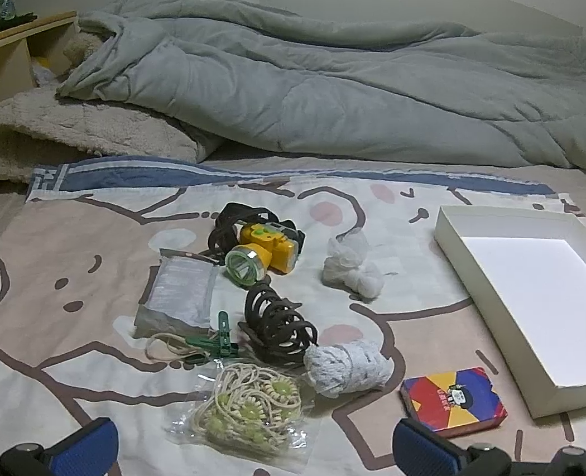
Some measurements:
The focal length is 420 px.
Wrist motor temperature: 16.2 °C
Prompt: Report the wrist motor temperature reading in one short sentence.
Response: The wrist motor temperature is 16.2 °C.

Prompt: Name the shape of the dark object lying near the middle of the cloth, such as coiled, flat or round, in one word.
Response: Coiled

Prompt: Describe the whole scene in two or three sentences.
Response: Several small items are spread out on a patterned cloth, including a yellow headlamp, a dark coiled cord, a bundle of white string, clear plastic bags and a colorful small box. A white open box or tray sits at the right edge. Behind them is a rumpled gray-green blanket, with a fuzzy beige fabric at the left.

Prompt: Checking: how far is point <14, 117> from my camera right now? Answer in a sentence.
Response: It's roughly 59.0 cm from the lens.

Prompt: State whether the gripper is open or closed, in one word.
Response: Open

